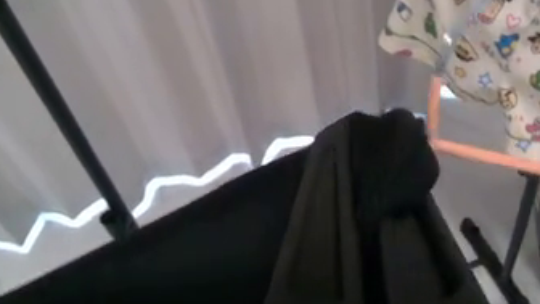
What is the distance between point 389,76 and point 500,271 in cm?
67.0

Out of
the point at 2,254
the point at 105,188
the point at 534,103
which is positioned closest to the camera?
the point at 105,188

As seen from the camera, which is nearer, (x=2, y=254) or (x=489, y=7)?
(x=489, y=7)

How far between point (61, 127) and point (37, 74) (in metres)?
0.074

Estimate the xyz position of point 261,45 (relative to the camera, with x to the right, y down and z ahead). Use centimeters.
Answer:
(-2.0, -29.9, 148.3)

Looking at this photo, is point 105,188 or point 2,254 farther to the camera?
point 2,254

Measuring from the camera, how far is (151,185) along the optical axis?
1.746 metres

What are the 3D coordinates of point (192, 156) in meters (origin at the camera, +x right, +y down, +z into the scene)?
(-0.244, 0.016, 1.708)

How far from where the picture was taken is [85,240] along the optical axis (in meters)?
1.656

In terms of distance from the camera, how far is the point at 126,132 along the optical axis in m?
1.592

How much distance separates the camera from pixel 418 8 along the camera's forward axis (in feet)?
2.712

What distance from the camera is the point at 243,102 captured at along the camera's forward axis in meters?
1.603

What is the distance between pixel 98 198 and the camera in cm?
172.7

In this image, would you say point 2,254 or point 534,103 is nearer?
point 534,103

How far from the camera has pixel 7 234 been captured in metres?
1.666

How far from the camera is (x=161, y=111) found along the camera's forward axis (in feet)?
5.122

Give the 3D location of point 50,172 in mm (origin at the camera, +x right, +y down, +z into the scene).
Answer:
(-642, 62, 1592)

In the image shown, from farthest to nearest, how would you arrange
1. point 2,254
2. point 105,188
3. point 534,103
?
point 2,254, point 534,103, point 105,188

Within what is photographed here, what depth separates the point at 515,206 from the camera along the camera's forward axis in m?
1.452

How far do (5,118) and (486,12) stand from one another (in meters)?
1.208

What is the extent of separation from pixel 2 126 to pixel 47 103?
95.3 cm

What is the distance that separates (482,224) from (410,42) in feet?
2.522

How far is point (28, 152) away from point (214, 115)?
53.2 centimetres
